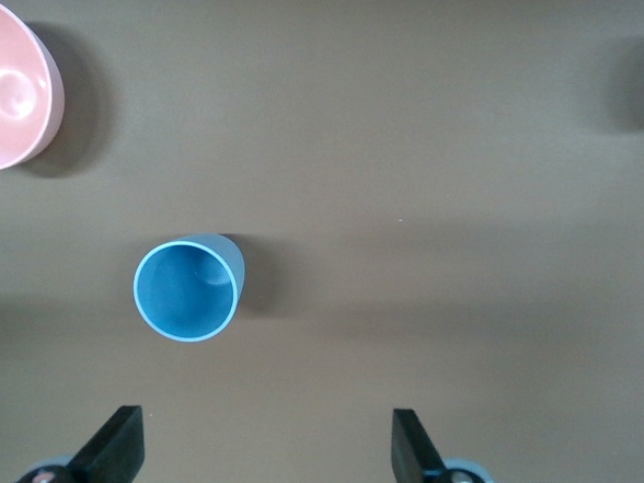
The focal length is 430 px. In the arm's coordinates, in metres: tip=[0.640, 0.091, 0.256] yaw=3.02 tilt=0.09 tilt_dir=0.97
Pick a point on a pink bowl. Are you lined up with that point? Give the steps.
Pink bowl: at (3, 77)
Where the gripper would land: (297, 272)
Error right in the picture ≈ -0.259 m
Error up in the picture ≈ 0.184 m
Picture right, in the arm's axes = (cos(yaw), sin(yaw)) = (cos(3.02), sin(3.02)) = (-0.993, 0.121)
Picture up, in the arm's axes = (-sin(yaw), cos(yaw)) = (-0.121, -0.993)
Move = error right × picture right + error up × picture up = -0.259 × (-0.993, 0.121) + 0.184 × (-0.121, -0.993) = (0.235, -0.214) m
New position = tip + move = (0.640, 0.091) + (0.235, -0.214) = (0.875, -0.123) m
Distance to move = √(0.235² + (-0.214)²) = 0.318 m
Lined up (within 0.02 m)? 0.318 ≥ 0.02, so no
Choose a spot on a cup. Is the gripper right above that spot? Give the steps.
Cup: at (188, 282)
Where the gripper would land: (297, 272)
Error right in the picture ≈ -0.102 m
Error up in the picture ≈ -0.003 m
Picture right, in the arm's axes = (cos(yaw), sin(yaw)) = (cos(3.02), sin(3.02)) = (-0.993, 0.121)
Picture up, in the arm's axes = (-sin(yaw), cos(yaw)) = (-0.121, -0.993)
Move = error right × picture right + error up × picture up = -0.102 × (-0.993, 0.121) + (-0.003) × (-0.121, -0.993) = (0.102, -0.009) m
New position = tip + move = (0.640, 0.091) + (0.102, -0.009) = (0.742, 0.082) m
Distance to move = √(0.102² + (-0.009)²) = 0.102 m
Lined up (within 0.02 m)? 0.102 ≥ 0.02, so no
